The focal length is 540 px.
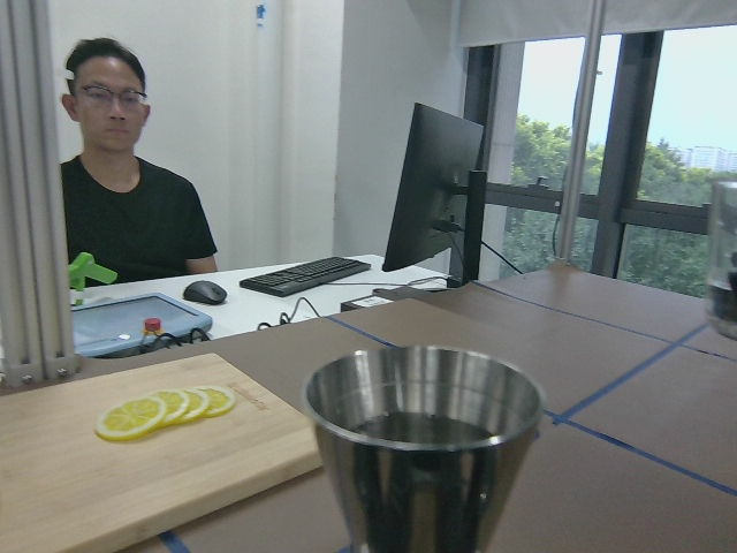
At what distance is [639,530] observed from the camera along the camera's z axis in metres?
0.407

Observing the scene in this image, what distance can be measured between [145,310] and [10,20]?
65.0 cm

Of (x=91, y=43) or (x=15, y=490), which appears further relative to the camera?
(x=91, y=43)

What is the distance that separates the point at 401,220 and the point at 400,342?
322 millimetres

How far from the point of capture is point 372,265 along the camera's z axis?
171.2 centimetres

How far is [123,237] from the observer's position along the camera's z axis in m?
1.381

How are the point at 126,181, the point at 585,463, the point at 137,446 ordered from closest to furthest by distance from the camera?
the point at 137,446 < the point at 585,463 < the point at 126,181

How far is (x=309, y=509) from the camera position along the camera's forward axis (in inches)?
15.85

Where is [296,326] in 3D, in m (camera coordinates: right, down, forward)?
(-0.108, 0.070, 0.798)

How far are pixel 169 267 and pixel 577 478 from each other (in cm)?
125.6

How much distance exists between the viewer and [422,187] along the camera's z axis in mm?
1062

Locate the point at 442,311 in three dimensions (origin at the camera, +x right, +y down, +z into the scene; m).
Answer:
(0.128, 0.055, 0.928)

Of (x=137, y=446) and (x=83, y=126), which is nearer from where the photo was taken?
(x=137, y=446)

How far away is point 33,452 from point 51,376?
0.160m

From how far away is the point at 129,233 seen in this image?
138.9cm

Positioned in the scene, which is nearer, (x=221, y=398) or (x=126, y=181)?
(x=221, y=398)

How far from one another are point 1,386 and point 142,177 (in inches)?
39.62

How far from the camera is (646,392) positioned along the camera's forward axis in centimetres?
66.1

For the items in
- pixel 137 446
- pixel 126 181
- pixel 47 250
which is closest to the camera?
pixel 137 446

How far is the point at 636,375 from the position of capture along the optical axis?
71.3 cm

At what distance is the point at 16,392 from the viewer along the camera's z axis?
525mm

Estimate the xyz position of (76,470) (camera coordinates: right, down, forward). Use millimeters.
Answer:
(-218, 142, 397)

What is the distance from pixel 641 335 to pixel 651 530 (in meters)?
0.537
